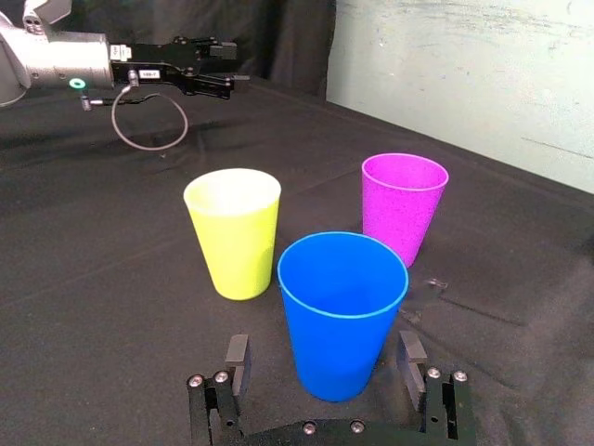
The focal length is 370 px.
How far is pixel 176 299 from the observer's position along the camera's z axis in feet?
0.896

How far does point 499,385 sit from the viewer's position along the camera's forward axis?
219mm

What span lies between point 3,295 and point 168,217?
0.144m

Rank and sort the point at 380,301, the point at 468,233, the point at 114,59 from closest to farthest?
1. the point at 380,301
2. the point at 468,233
3. the point at 114,59

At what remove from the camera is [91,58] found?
0.376m

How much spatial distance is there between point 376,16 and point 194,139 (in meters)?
0.610

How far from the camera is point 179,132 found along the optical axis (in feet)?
1.832

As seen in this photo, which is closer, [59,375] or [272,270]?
[59,375]

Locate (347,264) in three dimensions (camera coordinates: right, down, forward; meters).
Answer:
(0.027, 0.021, 0.212)

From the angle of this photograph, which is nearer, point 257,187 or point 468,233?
point 257,187

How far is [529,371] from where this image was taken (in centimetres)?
22.7

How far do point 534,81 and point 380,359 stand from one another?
25.85 inches

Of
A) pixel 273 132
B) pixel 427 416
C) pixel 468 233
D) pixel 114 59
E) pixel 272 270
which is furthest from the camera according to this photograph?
pixel 273 132

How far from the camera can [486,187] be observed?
0.428 meters

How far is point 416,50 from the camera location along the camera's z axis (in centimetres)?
81.9

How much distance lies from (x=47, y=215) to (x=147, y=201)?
0.312 feet

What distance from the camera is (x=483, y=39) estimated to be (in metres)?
0.697

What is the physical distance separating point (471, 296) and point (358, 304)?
112 mm

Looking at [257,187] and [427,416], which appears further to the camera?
[257,187]

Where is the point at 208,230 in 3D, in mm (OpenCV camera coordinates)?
(-57, 1, 228)

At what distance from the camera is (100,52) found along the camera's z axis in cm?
37.9

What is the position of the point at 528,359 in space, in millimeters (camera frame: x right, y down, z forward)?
(148, 84, 234)

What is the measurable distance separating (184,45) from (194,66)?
0.045 metres
